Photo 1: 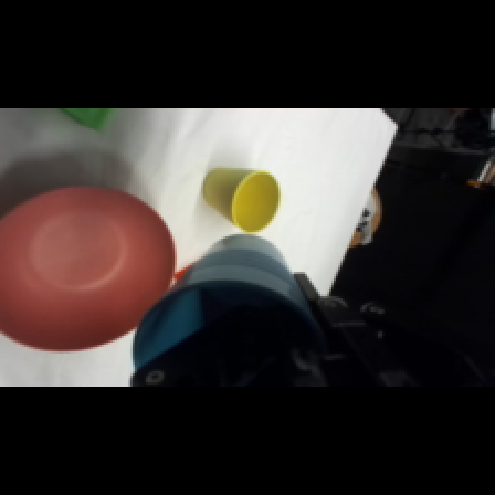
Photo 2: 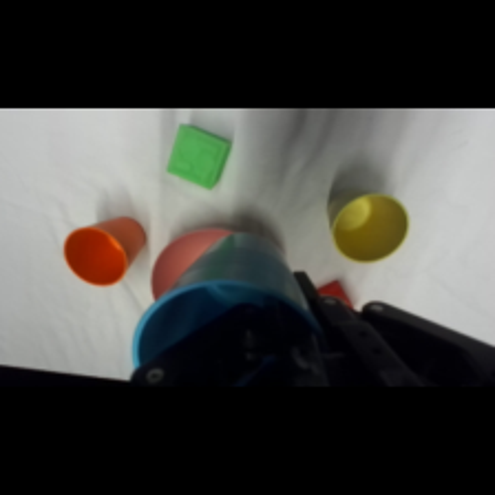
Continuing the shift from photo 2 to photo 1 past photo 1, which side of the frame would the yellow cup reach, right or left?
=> Left
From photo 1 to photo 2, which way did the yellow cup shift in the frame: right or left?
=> Right
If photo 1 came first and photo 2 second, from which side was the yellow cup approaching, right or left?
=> Left
